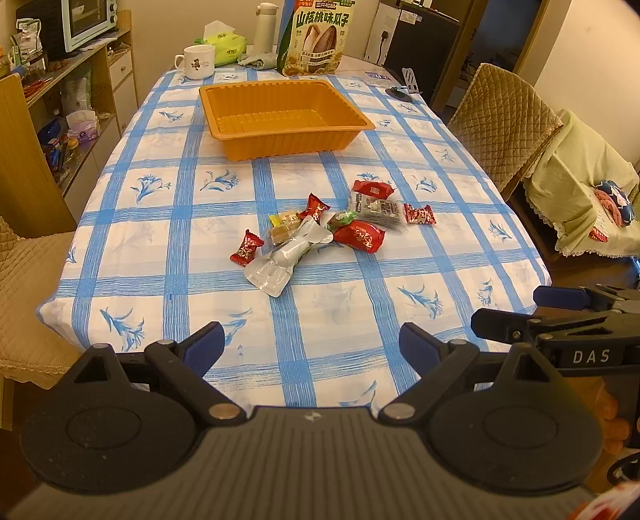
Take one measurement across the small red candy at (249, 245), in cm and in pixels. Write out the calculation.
Real size ≈ 4.0 cm
Edge pixels: (238, 264), (256, 235)
Apparent size = √((256 − 238)² + (264 − 235)²) = 34 px
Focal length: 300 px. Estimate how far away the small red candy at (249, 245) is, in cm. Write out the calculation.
Distance = focal length × real size ÷ apparent size = 300 × 4.0 ÷ 34 = 35.3 cm
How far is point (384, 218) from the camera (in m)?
0.413
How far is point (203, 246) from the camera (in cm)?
35.1
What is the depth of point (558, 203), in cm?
149.7
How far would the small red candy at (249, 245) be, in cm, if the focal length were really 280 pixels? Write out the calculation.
Distance = focal length × real size ÷ apparent size = 280 × 4.0 ÷ 34 = 32.9 cm
